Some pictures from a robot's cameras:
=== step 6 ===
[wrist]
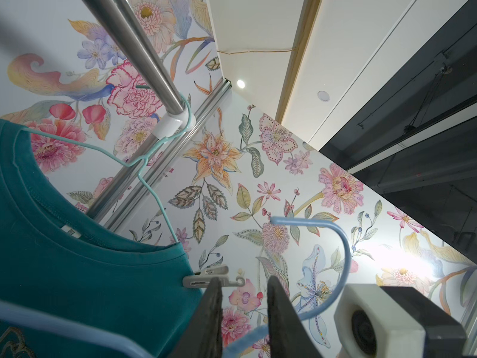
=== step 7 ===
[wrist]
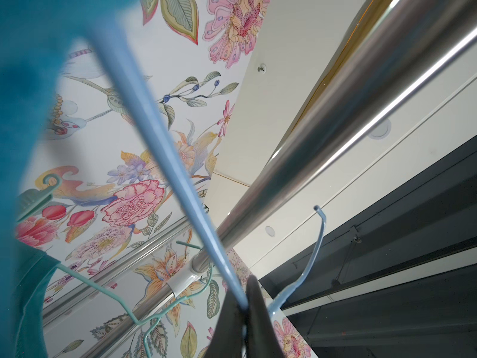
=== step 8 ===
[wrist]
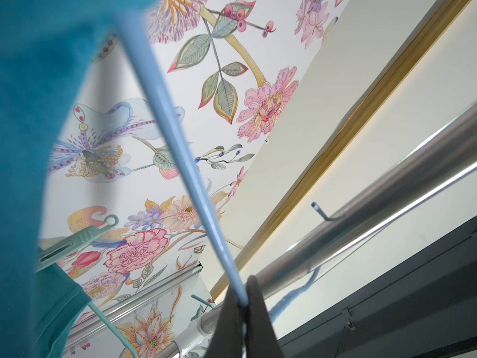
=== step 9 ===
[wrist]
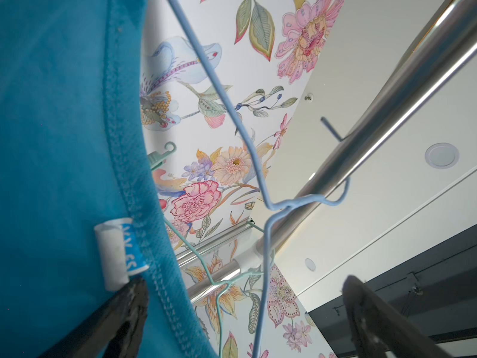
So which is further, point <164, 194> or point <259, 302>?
point <259, 302>
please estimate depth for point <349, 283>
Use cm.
9.0 centimeters
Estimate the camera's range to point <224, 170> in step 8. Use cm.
49.5 centimeters
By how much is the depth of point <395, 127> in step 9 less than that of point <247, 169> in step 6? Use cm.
59.1 centimeters
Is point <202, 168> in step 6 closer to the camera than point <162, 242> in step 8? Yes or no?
no
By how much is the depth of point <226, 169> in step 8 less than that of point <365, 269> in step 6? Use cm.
13.2 centimeters
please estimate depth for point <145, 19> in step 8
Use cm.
19.5 centimeters
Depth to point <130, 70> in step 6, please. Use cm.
43.3 centimeters
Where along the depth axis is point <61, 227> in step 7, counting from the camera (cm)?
38.2 centimeters
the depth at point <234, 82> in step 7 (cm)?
43.4 centimeters
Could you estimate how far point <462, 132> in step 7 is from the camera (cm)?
98.3 centimeters
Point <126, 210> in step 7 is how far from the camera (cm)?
48.7 centimeters
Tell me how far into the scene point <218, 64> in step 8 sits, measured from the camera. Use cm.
28.1 centimeters
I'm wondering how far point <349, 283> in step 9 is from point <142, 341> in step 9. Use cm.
10.2 centimeters
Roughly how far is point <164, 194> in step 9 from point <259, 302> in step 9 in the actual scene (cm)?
48.6 centimeters
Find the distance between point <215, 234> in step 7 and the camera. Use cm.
7.0 centimeters
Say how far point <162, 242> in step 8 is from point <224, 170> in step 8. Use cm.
24.4 centimeters
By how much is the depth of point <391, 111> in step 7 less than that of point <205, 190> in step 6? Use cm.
64.2 centimeters
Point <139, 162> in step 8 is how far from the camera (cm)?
31.4 centimeters
